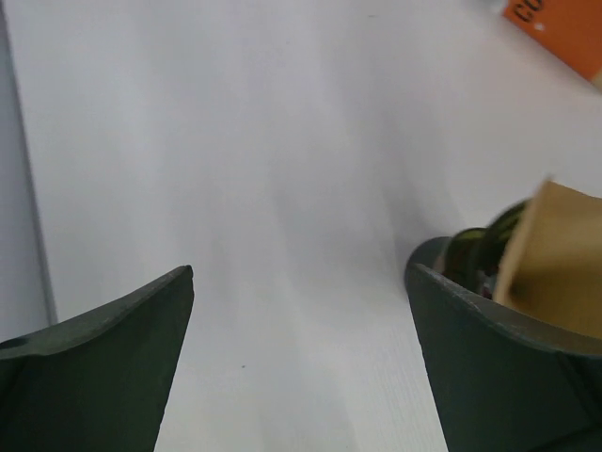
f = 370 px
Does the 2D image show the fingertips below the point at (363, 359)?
no

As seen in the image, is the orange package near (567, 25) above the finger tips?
yes

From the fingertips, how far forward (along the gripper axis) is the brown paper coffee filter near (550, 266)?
1.5 inches

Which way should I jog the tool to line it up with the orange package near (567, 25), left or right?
right

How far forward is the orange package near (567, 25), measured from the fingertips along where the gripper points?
12.8 inches

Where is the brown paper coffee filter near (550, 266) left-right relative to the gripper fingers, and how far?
5.9 inches to the right

